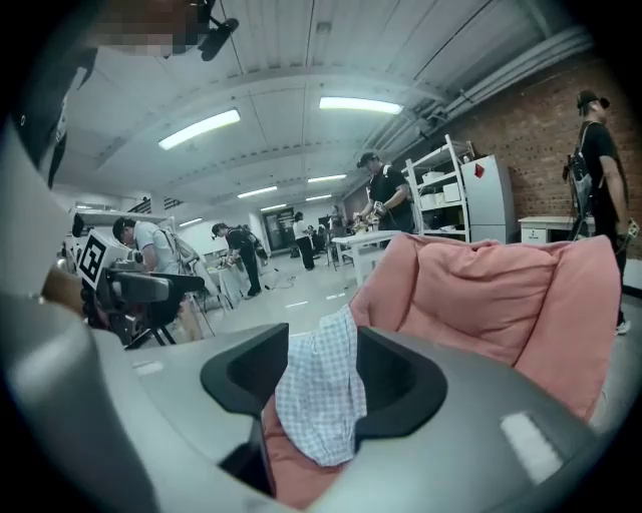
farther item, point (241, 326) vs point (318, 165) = point (318, 165)
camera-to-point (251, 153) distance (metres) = 2.67
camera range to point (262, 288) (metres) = 2.95
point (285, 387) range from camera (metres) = 0.33
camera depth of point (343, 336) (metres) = 0.44
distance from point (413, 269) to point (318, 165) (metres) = 4.34
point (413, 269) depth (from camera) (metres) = 0.46
